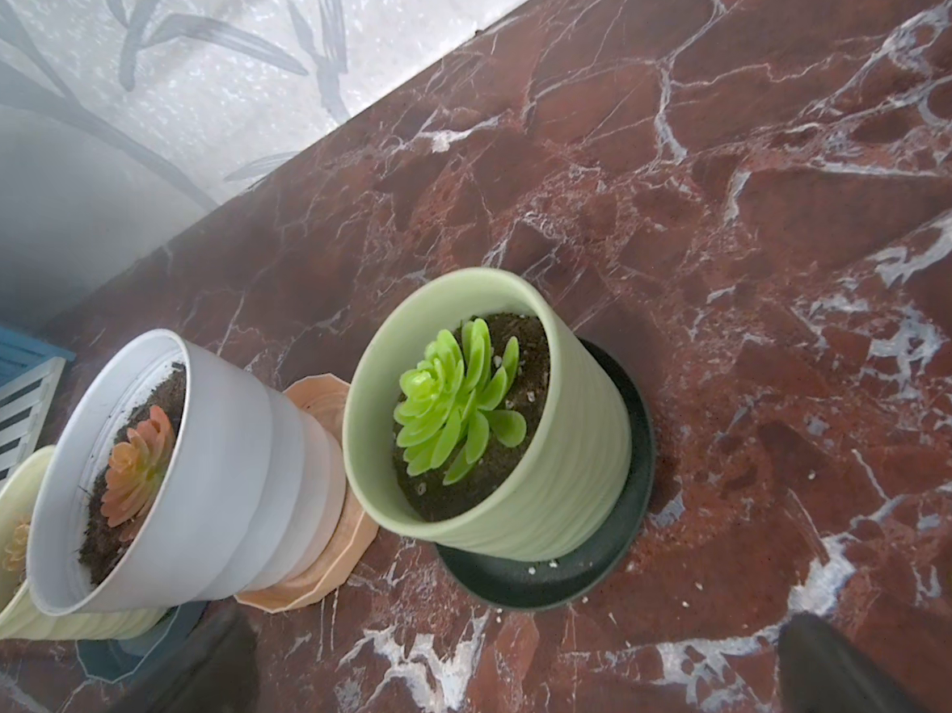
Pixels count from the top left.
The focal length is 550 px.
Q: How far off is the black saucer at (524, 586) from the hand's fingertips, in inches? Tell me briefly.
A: The gap is 6.8 inches.
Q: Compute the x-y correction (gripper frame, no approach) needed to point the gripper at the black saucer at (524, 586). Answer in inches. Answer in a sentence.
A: It's 0.1 inches to the right and 5.1 inches down in the gripper's frame.
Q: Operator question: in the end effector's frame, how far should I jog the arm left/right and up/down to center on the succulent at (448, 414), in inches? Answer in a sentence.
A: The gripper should go 1.1 inches to the left and 1.6 inches down.
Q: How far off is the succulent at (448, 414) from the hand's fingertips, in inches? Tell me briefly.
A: The gap is 5.0 inches.
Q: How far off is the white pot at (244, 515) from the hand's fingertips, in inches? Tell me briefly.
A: The gap is 8.5 inches.
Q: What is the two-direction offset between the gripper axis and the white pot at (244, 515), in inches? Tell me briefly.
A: Move 5.2 inches to the left and 4.2 inches down.
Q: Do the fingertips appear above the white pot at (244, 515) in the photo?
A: No.
